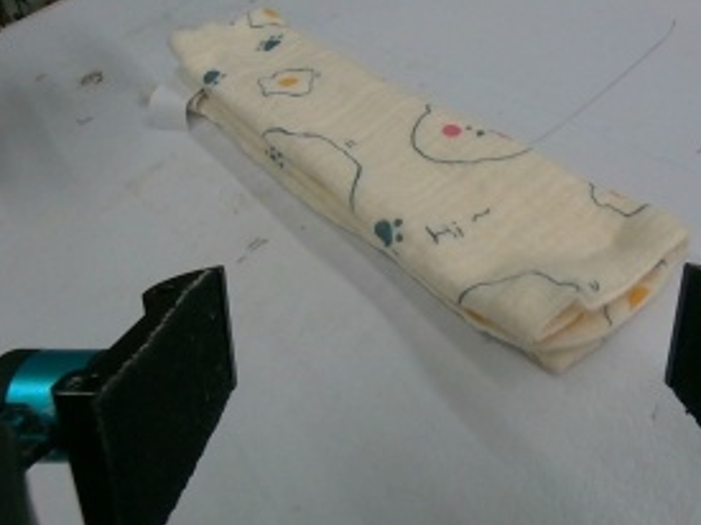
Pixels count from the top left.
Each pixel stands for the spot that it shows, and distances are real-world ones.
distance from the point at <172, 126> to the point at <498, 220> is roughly 0.21 meters
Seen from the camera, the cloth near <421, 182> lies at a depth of 0.21 meters.
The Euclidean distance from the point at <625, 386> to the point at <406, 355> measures 0.07 meters.
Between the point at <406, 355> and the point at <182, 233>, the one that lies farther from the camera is the point at <182, 233>.
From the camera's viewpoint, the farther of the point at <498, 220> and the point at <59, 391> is the point at <498, 220>.
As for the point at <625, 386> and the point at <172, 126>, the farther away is the point at <172, 126>.
